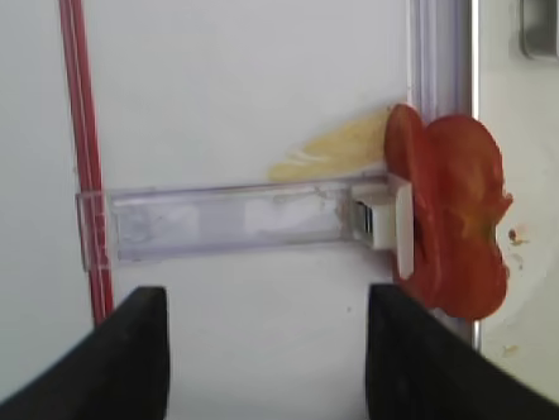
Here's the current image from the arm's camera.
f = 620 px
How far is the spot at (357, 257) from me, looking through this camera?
12.6 in
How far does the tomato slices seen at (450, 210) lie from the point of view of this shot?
10.8 in
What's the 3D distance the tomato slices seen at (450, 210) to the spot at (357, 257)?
2.5 in
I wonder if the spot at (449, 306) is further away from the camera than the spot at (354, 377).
no
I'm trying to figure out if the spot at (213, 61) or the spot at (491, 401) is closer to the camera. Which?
the spot at (491, 401)
